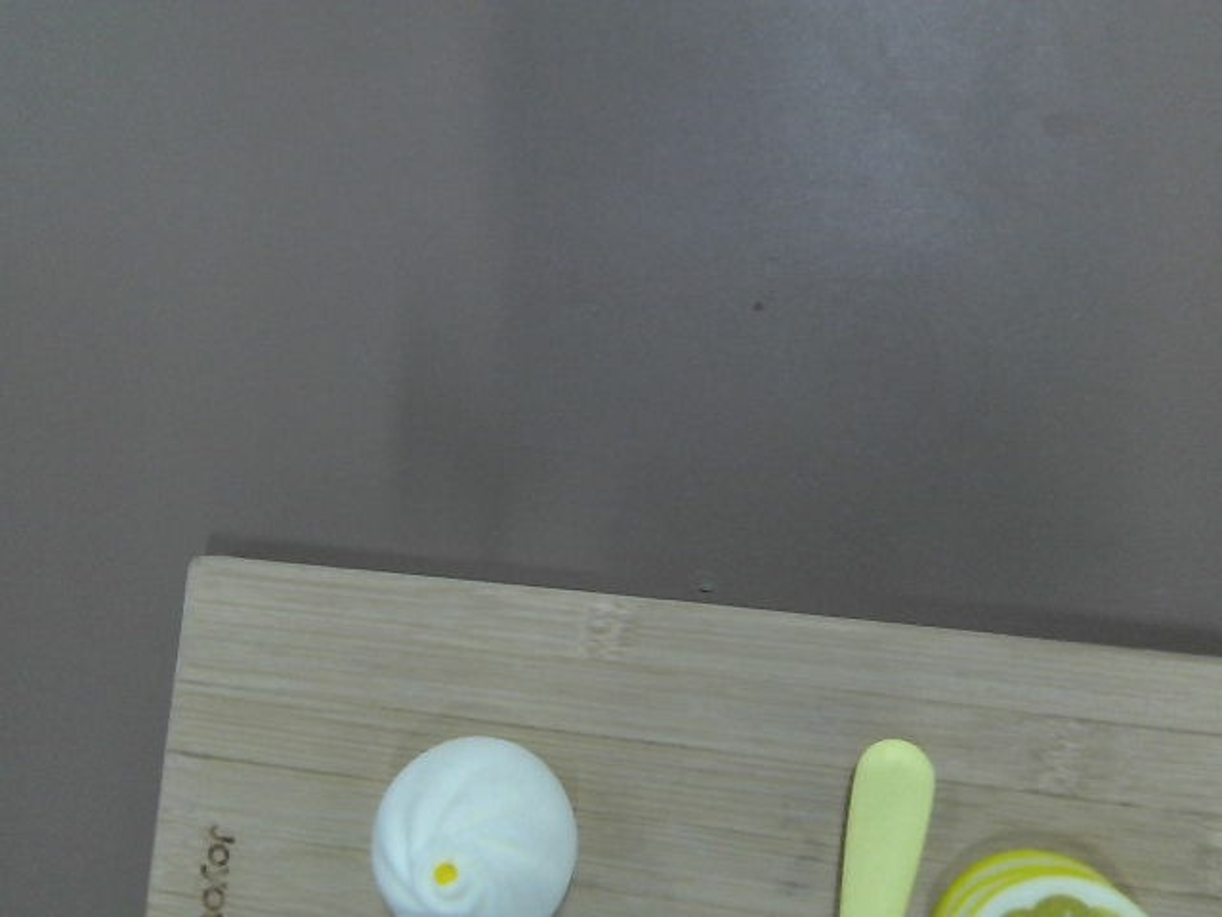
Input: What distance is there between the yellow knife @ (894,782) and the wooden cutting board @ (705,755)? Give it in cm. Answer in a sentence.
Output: The yellow knife @ (894,782) and the wooden cutting board @ (705,755) are 5.5 centimetres apart.
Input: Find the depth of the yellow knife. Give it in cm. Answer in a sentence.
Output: By my estimate, the yellow knife is 25.3 centimetres from the camera.
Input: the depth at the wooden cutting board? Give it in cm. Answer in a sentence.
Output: The estimated depth of the wooden cutting board from the camera is 26.7 centimetres.
